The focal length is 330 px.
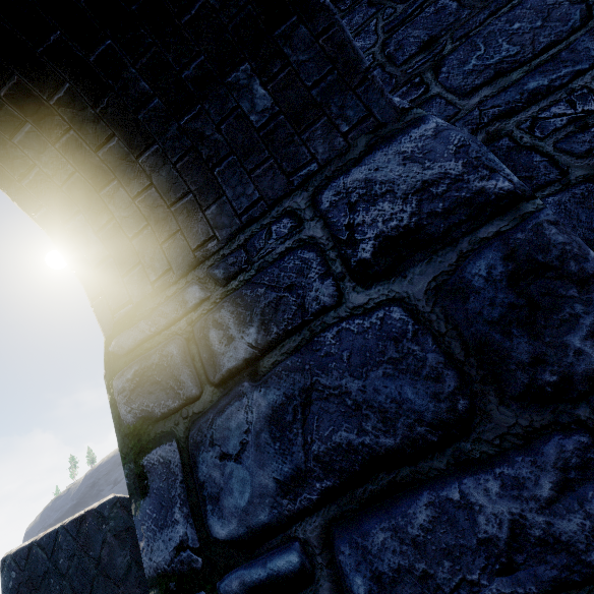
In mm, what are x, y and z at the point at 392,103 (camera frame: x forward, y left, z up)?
(1569, -460, 944)

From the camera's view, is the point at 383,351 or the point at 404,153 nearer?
the point at 383,351

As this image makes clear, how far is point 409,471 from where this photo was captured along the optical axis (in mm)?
1237

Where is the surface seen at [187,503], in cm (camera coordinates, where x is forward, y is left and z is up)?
(155, 52, -98)

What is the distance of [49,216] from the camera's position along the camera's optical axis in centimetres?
203

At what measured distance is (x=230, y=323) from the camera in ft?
5.45

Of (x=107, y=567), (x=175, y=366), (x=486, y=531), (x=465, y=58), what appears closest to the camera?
(x=486, y=531)

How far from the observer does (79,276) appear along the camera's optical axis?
209cm

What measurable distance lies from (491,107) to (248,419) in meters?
3.38

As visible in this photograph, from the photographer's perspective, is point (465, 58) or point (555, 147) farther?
point (465, 58)

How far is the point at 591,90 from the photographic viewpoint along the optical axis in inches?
106

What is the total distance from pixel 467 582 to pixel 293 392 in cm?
85

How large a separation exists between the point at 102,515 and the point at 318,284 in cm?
235

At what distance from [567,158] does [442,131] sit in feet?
6.53

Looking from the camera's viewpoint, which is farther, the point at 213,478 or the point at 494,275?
the point at 213,478

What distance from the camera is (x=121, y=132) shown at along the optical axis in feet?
6.02

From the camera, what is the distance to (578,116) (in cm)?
270

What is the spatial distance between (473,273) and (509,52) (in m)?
3.06

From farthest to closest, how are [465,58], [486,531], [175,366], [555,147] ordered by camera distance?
[465,58], [555,147], [175,366], [486,531]

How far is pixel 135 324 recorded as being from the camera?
1909 millimetres

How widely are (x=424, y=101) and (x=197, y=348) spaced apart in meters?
3.24

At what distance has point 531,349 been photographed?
117cm

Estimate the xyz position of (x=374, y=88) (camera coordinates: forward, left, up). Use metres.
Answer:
(1.59, -0.38, 1.03)
